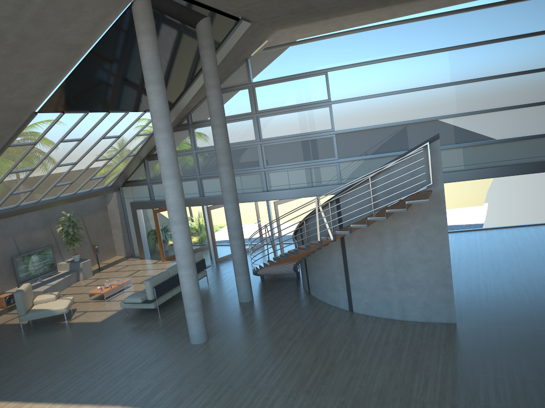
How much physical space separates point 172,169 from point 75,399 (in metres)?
4.47

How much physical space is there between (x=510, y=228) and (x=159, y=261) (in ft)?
40.2

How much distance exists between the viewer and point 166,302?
42.0 ft

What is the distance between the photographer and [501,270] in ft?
38.0

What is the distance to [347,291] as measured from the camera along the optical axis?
404 inches

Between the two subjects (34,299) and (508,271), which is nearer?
(508,271)

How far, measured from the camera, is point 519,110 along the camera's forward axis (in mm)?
13161

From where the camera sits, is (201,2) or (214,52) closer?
(201,2)

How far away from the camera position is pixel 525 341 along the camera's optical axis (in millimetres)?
7974

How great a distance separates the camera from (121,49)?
10.00 metres

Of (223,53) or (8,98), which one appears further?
(223,53)

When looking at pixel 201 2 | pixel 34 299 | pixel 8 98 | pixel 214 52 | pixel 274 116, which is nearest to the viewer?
pixel 8 98

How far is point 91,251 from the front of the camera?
726 inches

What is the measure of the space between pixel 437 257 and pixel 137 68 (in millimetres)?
7906

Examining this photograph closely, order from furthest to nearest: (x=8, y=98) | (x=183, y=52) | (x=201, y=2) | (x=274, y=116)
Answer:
(x=274, y=116)
(x=183, y=52)
(x=201, y=2)
(x=8, y=98)

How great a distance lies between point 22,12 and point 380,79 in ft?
31.3

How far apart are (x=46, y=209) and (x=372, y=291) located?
12.3 meters

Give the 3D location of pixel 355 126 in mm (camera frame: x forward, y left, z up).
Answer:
(14196, -2489, 2345)

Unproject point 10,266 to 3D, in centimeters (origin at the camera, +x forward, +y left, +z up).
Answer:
(1521, 845, -203)

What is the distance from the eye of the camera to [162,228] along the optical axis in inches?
687

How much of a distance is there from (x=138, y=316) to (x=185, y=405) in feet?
16.0

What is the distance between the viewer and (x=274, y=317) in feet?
34.8

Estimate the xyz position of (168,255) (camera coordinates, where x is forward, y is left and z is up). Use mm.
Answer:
(17647, 3890, -1920)
